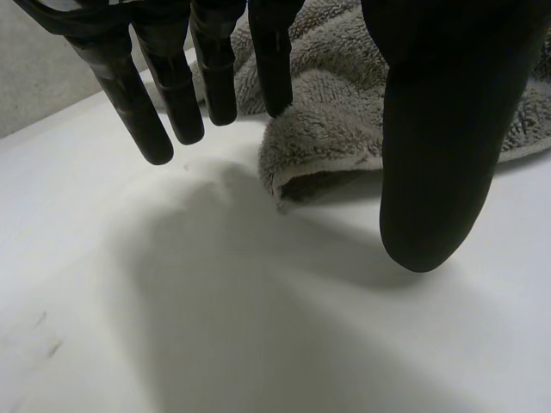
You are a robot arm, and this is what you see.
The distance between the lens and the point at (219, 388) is 212 mm.
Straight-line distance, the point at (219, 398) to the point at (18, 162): 460 mm.
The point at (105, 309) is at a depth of 269 mm.
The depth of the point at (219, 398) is 208 mm.
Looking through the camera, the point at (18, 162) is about 472 mm away.
